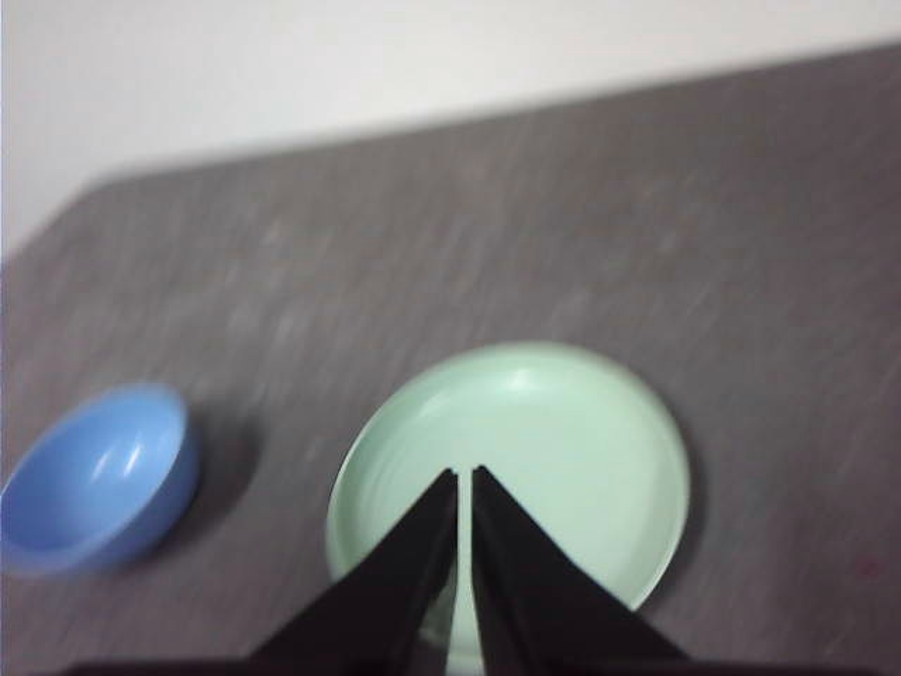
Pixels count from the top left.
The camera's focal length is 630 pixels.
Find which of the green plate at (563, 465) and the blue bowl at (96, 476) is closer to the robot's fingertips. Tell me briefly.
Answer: The answer is the green plate.
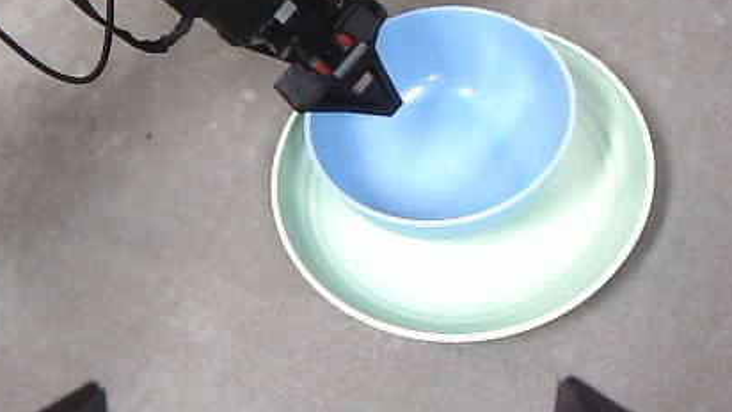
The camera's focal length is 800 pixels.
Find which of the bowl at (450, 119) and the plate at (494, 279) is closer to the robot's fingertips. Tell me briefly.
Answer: The answer is the plate.
